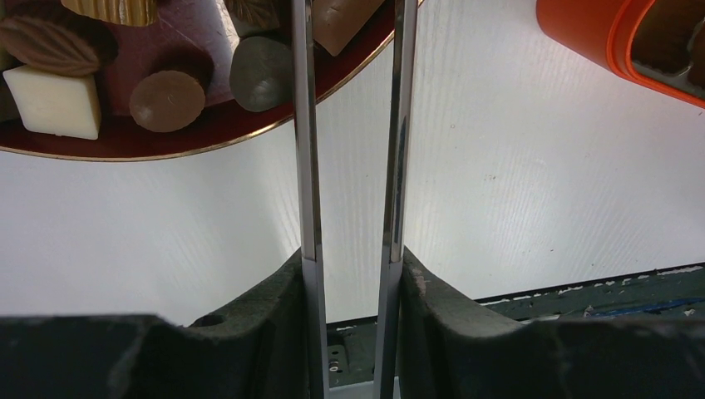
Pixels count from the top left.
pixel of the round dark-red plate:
(100, 149)
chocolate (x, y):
(170, 100)
